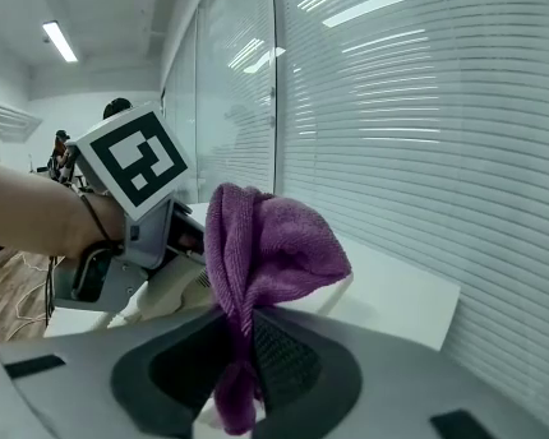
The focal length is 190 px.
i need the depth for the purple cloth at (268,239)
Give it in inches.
Approximately 4.1 inches.
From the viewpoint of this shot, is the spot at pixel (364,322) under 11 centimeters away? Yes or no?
No.
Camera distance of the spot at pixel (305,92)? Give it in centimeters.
Approximately 53.9 centimeters.
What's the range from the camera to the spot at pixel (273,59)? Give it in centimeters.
Approximately 56.7 centimeters.
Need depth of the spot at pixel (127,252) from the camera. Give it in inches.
Approximately 4.1 inches.
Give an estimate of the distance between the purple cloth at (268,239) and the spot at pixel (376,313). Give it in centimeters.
Approximately 25.4 centimeters.
